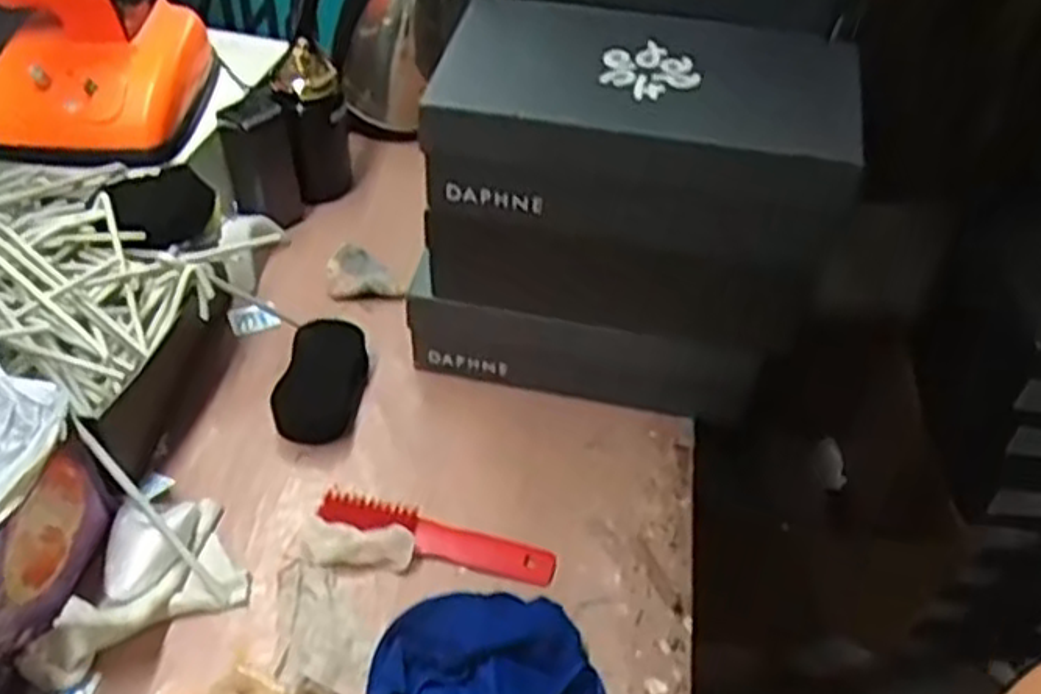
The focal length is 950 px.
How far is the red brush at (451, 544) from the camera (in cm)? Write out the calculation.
Edge pixels: (319, 503), (555, 576)
Physical span across the line of sight ~ 19.1 cm
Span in pixels = sqrt((555 - 319)**2 + (576 - 503)**2) = 247 px
Distance from the camera = focal length * physical span / span in pixels = 950 * 19.1 / 247 = 73.5 cm
